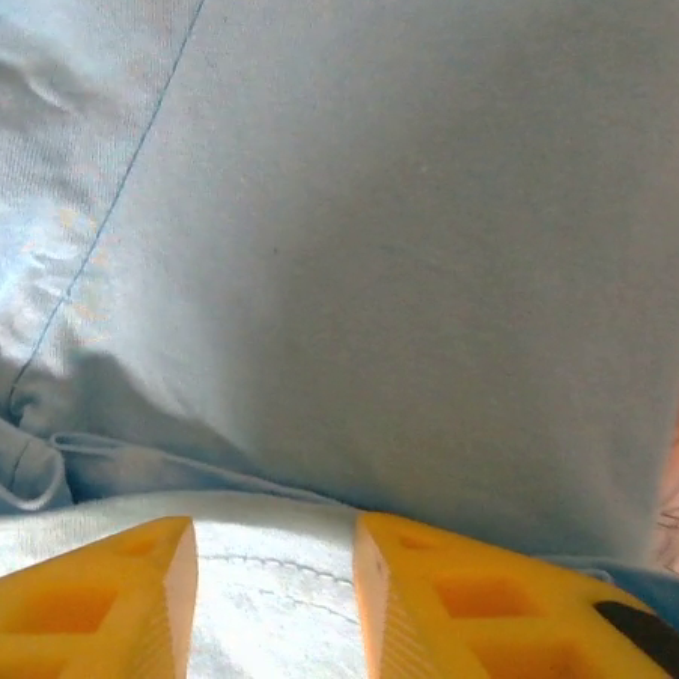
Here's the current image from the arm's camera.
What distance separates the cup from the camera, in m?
I'd need a view that shows the cup, and this one doesn't.

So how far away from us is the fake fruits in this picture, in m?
No fake fruits in view, so I can't say.

